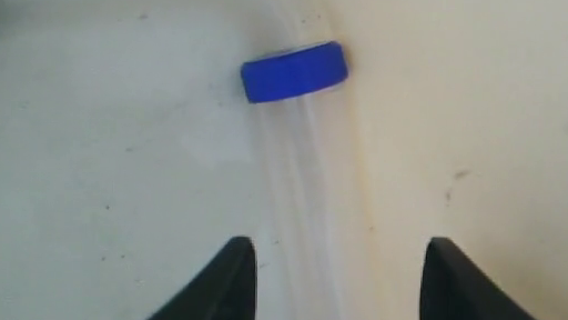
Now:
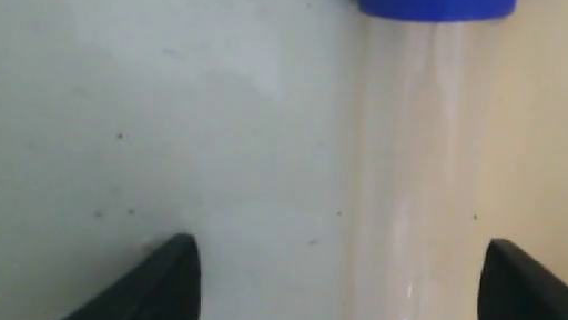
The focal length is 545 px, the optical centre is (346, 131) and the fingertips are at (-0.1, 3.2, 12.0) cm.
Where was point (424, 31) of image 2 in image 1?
[294, 103]
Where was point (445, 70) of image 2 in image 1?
[316, 125]
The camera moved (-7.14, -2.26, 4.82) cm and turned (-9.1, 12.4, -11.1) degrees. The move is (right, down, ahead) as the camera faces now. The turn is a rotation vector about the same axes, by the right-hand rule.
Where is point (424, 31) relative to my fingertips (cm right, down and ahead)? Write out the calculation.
In image 1: (294, 103)
Lens distortion: small
With the camera's turn undone = (294, 103) rotated by (9.1, -12.4, 11.1) degrees = (184, -11)
Disparity in x = 184 - 424 = -240 px
Pixels from centre = 184 - 346 = -162 px
Depth = (focal length · move right - pixels from centre · move ahead) / disparity = (545 · (-7.14) - (-162) · 4.82) / (-240) = (-3891.3 - (-780.84)) / (-240) = -3110.46 / (-240) = 13.0 cm
Right of the camera = (x - centre x) · depth / focal length = (424 - 346) · 13.0 / 545 = 1.9 cm
Down from the camera = (y - centre y) · depth / focal length = (31 - 131) · 13.0 / 545 = -2.4 cm
From the fingertips = (right, down, depth) - fingertips = (1.9, -2.4, 13.0) - (-0.1, 3.2, 12.0) = (2.0, -5.6, 1.0) cm
Between the fingers? no
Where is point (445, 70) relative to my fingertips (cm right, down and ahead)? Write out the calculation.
In image 1: (316, 125)
Lens distortion: small
With the camera's turn undone = (316, 125) rotated by (9.1, -12.4, 11.1) degrees = (204, 18)
Disparity in x = 204 - 445 = -241 px
Pixels from centre = 204 - 346 = -142 px
Depth = (focal length · move right - pixels from centre · move ahead) / disparity = (545 · (-7.14) - (-142) · 4.82) / (-241) = (-3891.3 - (-684.44)) / (-241) = -3206.86 / (-241) = 13.3 cm
Right of the camera = (x - centre x) · depth / focal length = (445 - 346) · 13.3 / 545 = 2.4 cm
Down from the camera = (y - centre y) · depth / focal length = (70 - 131) · 13.3 / 545 = -1.5 cm
From the fingertips = (right, down, depth) - fingertips = (2.4, -1.5, 13.3) - (-0.1, 3.2, 12.0) = (2.5, -4.7, 1.3) cm
Between the fingers? no
